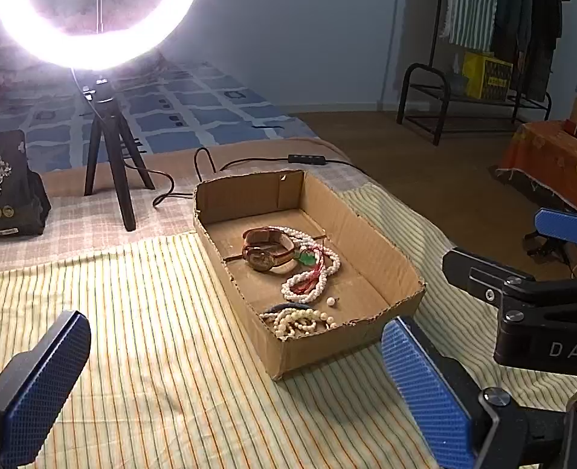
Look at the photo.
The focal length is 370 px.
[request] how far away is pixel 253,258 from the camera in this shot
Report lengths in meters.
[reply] That's 0.419 meters.
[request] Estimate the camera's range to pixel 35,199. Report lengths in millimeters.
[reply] 414 millimeters from the camera.
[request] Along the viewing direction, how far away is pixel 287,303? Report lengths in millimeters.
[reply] The depth is 380 millimeters.
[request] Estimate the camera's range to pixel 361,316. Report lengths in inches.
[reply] I'd estimate 15.0 inches.
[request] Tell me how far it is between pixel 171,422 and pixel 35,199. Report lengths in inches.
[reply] Roughly 13.7 inches in a straight line.
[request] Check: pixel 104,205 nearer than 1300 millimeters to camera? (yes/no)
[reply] yes
